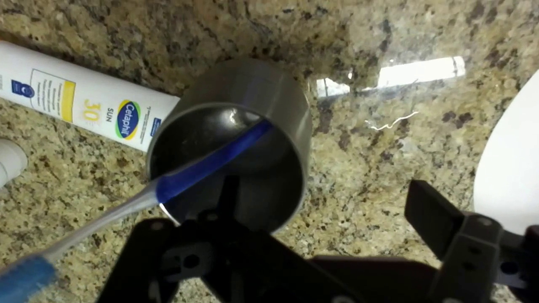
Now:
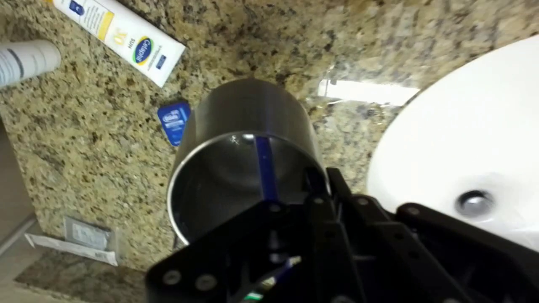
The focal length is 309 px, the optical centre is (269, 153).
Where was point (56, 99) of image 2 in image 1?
[36, 206]
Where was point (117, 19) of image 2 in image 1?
[80, 88]
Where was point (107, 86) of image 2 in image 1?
[94, 174]
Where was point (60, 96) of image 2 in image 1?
[39, 201]
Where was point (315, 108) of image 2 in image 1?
[381, 132]
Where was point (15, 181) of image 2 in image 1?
out of view
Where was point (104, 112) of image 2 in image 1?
[100, 208]
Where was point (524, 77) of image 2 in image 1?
out of view
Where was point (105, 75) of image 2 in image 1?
[88, 161]
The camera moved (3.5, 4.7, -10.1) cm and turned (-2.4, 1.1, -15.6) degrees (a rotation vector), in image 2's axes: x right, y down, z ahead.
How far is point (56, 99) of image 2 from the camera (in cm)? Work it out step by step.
Same point in image 1: (36, 206)
Lens distortion: small
With the camera's turn undone = (36, 206) rotated by (2.4, -1.1, 15.6) degrees = (23, 128)
Disparity in x = 23 - 56 = -33 px
Pixels from centre = 23 - 269 = -246 px
Depth = (focal length · move right - pixels from centre · move ahead) / disparity = (309 · 3.5 - (-246) · (-10.1)) / (-33) = (1081.5 - 2484.6) / (-33) = -1403.1 / (-33) = 42.5 cm
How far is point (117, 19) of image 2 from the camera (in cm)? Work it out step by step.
Same point in image 1: (80, 88)
Lens distortion: small
With the camera's turn undone = (80, 88) rotated by (2.4, -1.1, 15.6) degrees = (96, 23)
Disparity in x = 96 - 117 = -21 px
Pixels from centre = 96 - 269 = -173 px
Depth = (focal length · move right - pixels from centre · move ahead) / disparity = (309 · 3.5 - (-173) · (-10.1)) / (-21) = (1081.5 - 1747.3) / (-21) = -665.8 / (-21) = 31.7 cm
